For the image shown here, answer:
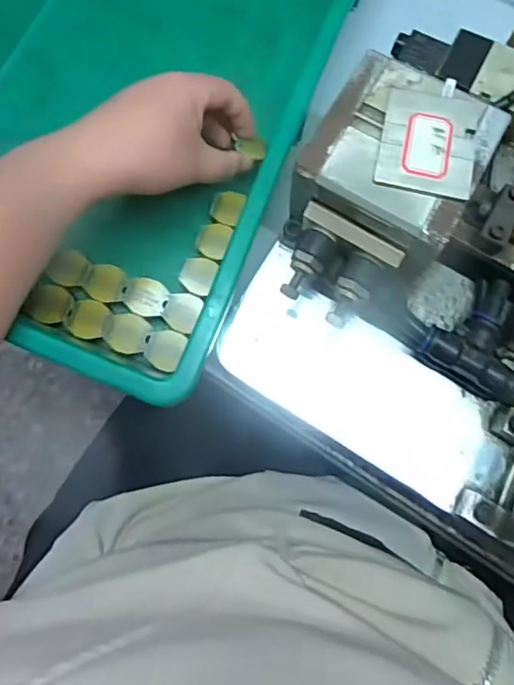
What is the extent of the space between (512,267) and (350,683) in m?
0.212

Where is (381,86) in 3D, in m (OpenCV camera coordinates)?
(0.072, -0.148, 0.287)

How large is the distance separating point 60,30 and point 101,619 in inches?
16.62

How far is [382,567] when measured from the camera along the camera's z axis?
0.325 m

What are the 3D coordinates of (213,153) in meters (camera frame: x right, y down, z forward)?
(-0.029, -0.128, 0.349)

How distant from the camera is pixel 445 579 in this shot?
424 mm

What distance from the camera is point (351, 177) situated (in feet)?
0.921

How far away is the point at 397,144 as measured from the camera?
0.278 meters

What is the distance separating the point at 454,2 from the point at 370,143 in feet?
0.937

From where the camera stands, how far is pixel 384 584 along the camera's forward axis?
31.0cm

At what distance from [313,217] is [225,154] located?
9.2cm

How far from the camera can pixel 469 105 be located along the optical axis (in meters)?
0.282

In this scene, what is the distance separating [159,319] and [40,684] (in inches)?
8.53

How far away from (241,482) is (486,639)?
199mm

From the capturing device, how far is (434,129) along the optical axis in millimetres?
277

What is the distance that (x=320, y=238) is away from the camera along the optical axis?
32.0 centimetres

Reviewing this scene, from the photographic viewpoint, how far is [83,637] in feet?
0.771

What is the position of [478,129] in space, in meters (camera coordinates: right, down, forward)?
(0.123, -0.118, 0.281)
